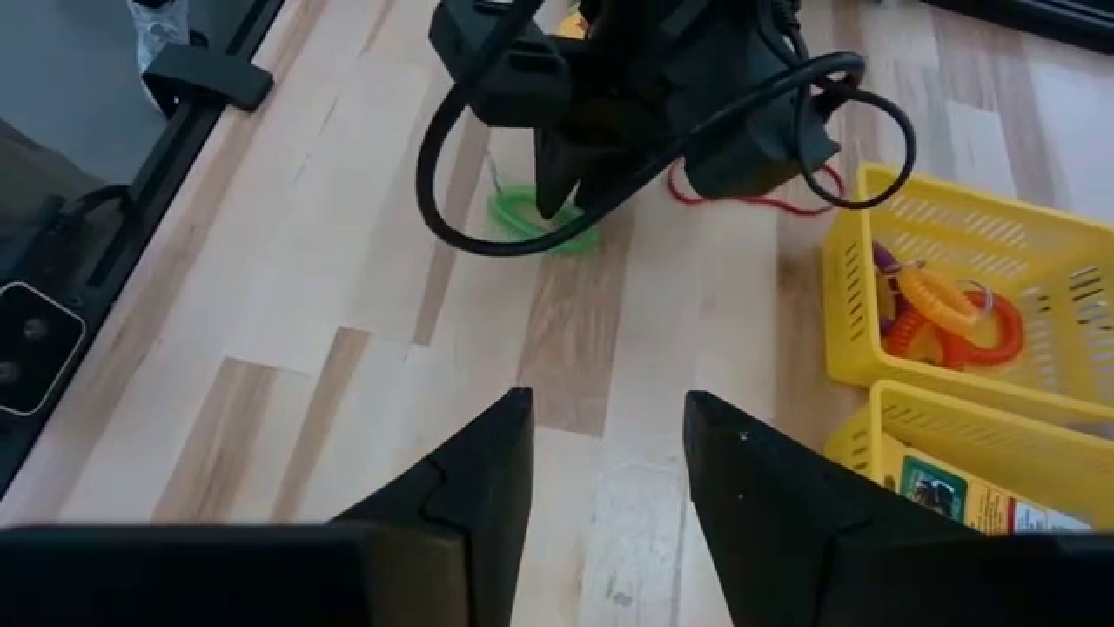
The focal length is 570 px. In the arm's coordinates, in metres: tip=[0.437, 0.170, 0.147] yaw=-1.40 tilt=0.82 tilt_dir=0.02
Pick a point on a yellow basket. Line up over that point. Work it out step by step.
Yellow basket: pixel (1034, 251)
Where the gripper would land: (525, 510)
Error right in the picture: about 0.283 m
Error up in the picture: about 0.142 m
Picture right, in the arm's axes = (cos(yaw), sin(yaw)) = (cos(-1.40), sin(-1.40)) = (0.170, -0.985)
Picture up, in the arm's axes = (-sin(yaw), cos(yaw)) = (0.985, 0.170)
Move = error right * picture right + error up * picture up = 0.283 * (0.170, -0.985) + 0.142 * (0.985, 0.170) = (0.188, -0.255) m
Goal = tip + move = (0.437, 0.170) + (0.188, -0.255) = (0.625, -0.085) m
Distance to move = sqrt(0.188^2 + (-0.255)^2) = 0.317 m
Lined up before moving (within 0.02 m)? 0.317 >= 0.02, so no
